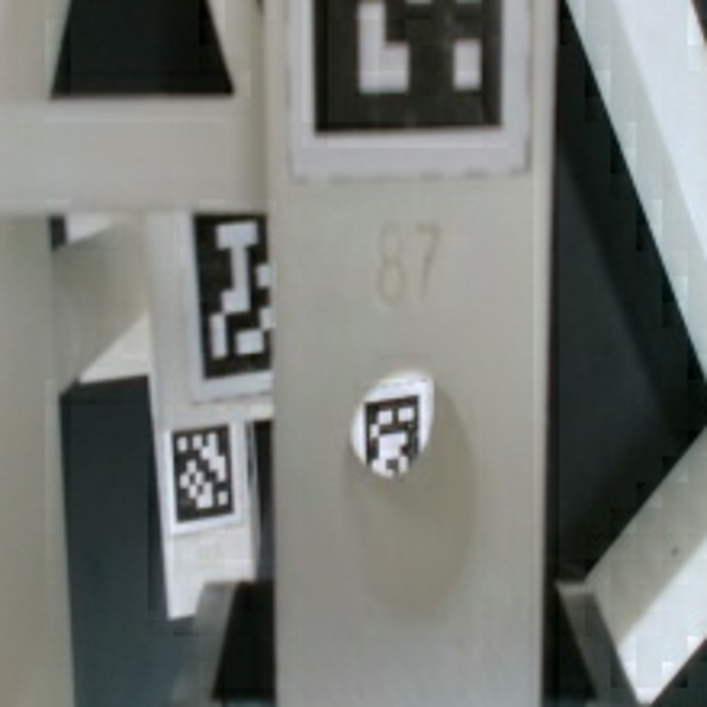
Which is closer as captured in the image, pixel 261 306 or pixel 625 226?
pixel 261 306

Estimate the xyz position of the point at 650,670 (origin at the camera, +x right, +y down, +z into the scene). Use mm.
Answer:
(113, 68, 193)

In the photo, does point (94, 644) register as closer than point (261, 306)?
No

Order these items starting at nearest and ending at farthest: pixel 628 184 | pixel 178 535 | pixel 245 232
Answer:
1. pixel 245 232
2. pixel 178 535
3. pixel 628 184

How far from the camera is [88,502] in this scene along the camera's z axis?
20.9 cm

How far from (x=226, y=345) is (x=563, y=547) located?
170mm

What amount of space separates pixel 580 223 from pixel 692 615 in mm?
94

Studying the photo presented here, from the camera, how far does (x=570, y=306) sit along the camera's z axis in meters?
0.21

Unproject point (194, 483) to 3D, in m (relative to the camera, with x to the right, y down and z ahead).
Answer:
(-0.055, 0.026, 0.178)

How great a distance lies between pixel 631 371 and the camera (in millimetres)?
210

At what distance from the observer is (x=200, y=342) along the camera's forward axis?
0.10 metres

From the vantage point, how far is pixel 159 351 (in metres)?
0.10

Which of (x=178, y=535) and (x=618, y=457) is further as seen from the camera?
(x=618, y=457)

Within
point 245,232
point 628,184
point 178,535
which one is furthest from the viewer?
point 628,184

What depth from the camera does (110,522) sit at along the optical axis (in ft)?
0.69

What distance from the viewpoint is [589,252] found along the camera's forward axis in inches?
7.99

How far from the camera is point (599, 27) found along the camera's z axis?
0.18 m

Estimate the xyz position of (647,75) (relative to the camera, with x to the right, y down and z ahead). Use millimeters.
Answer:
(96, -51, 165)

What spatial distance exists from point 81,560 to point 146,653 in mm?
34

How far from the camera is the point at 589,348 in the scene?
0.682ft

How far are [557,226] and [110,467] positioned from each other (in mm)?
187

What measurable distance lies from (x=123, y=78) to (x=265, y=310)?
12.1 centimetres

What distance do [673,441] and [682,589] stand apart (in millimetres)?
39
